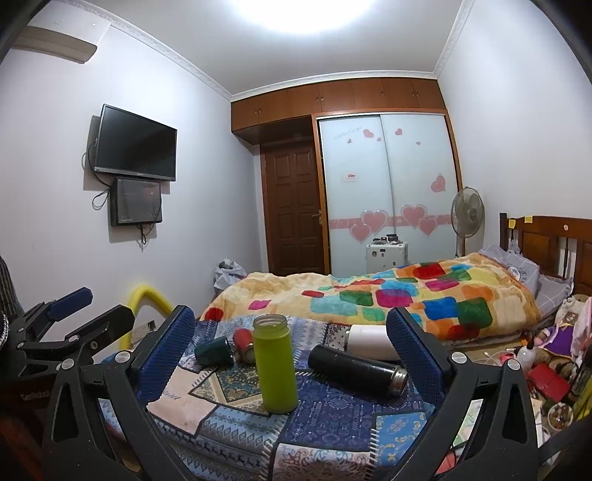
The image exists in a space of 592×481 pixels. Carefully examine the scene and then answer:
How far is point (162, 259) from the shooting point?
4.902ft

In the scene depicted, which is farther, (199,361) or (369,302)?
(369,302)

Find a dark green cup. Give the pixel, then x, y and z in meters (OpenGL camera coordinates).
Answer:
(213,352), at (-0.176, -0.249, -0.474)

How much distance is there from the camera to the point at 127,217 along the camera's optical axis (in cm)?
112.2

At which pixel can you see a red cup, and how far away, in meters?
(244, 342), 0.516 meters

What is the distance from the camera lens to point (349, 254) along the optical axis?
91.87 inches

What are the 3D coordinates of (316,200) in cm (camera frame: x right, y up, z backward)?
(35.8, 59.7, -297.4)

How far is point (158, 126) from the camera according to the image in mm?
1307

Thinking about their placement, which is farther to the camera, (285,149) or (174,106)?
(285,149)

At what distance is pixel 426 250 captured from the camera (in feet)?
6.734

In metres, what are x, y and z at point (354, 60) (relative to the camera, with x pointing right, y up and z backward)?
(0.691, 1.952, -1.745)

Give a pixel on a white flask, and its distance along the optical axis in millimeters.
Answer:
(368, 342), 444 millimeters

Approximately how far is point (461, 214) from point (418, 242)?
0.659 metres

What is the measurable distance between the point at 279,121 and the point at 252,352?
2528mm

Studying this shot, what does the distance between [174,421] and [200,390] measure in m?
0.106

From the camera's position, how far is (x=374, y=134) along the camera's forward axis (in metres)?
2.099

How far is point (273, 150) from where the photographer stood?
121.47 inches

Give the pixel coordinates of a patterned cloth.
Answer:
(333,418)

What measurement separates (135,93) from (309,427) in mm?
1986

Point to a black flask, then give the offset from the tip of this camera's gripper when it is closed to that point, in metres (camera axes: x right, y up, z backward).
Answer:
(357, 369), offset (0.124, -0.191, -0.233)

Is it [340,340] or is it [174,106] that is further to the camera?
[174,106]

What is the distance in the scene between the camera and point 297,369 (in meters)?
0.469
